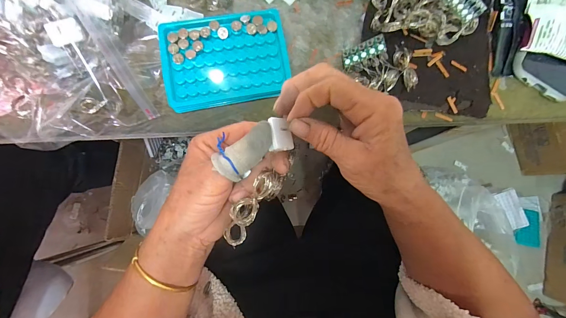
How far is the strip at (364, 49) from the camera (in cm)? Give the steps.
Edge pixels: (342, 61), (385, 41)
Actual span ≈ 5.4 cm
Span in pixels = √((385 − 342)² + (61 − 41)²) = 47 px
Focal length ≈ 270 px
Distance = focal length × actual span ÷ span in pixels = 270 × 5.4 ÷ 47 = 31.0 cm
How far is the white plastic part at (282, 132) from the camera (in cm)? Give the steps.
Edge pixels: (280, 117), (280, 151)
Actual span ≈ 2.8 cm
Span in pixels = 151 − 117 = 34 px
Distance = focal length × actual span ÷ span in pixels = 270 × 2.8 ÷ 34 = 22.2 cm
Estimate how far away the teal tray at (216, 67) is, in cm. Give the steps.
Edge pixels: (162, 70), (287, 49)
Actual span ≈ 14.3 cm
Span in pixels = √((287 − 162)² + (70 − 49)²) = 127 px
Distance = focal length × actual span ÷ span in pixels = 270 × 14.3 ÷ 127 = 30.4 cm
